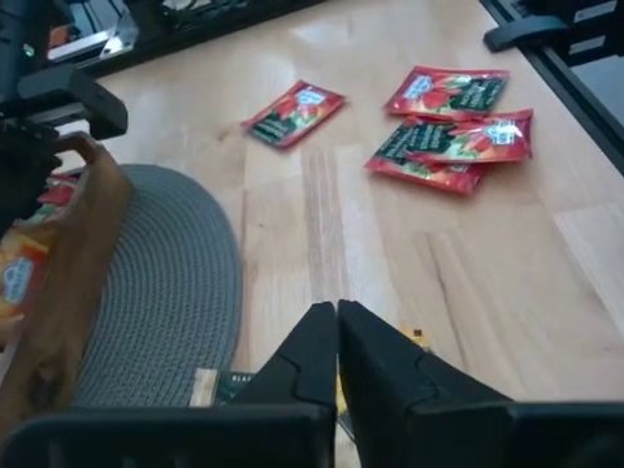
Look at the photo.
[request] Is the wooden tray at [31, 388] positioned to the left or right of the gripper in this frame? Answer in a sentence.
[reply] Relative to the end effector, the wooden tray at [31, 388] falls on the left.
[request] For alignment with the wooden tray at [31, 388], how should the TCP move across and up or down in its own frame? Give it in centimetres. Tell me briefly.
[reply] Go 15.0 cm to the left and 9.7 cm down.
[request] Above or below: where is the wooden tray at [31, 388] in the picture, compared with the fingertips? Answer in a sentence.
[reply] The wooden tray at [31, 388] appears below the fingertips in the picture.
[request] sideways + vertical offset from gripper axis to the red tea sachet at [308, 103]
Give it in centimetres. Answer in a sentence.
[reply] Move the gripper 0.4 cm to the right and 4.1 cm up.
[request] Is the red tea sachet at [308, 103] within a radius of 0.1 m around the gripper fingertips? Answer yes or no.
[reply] no
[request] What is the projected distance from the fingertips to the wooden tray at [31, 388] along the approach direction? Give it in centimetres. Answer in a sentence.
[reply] To be level with the wooden tray at [31, 388], the gripper must still advance 8.6 cm.
